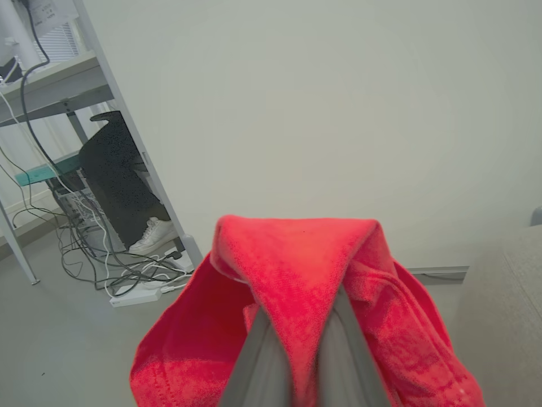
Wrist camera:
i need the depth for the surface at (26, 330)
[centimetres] Somewhere near 110.6 centimetres.
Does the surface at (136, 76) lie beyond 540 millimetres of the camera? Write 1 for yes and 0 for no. 1
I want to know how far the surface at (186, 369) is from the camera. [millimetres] Approximately 139 millimetres.
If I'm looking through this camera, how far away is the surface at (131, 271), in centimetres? 128.7 centimetres or so.
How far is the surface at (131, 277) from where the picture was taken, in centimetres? 123.8 centimetres or so.
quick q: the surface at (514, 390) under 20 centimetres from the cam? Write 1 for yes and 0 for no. 0
